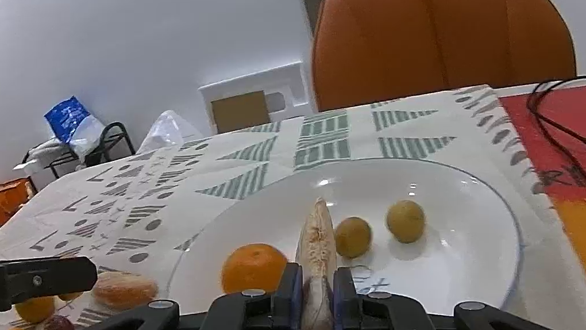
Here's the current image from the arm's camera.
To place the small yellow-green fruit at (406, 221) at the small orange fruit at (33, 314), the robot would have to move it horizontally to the left in the image.
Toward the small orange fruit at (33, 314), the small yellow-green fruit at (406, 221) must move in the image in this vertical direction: down.
